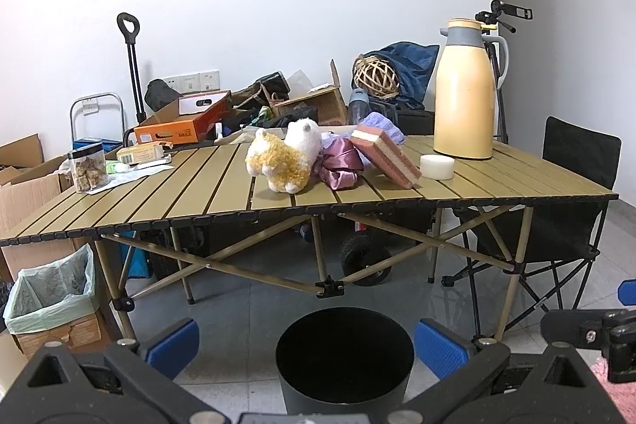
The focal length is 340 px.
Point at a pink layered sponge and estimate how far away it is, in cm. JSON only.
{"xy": [385, 156], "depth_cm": 45.2}
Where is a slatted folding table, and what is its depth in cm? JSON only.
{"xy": [201, 203], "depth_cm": 48.3}
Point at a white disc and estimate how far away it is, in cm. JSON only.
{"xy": [436, 166], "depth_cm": 52.7}
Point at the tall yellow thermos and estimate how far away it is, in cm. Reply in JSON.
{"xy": [464, 89], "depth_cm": 61.2}
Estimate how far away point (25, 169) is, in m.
1.261
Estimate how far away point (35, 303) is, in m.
0.626
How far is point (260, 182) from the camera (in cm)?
55.1
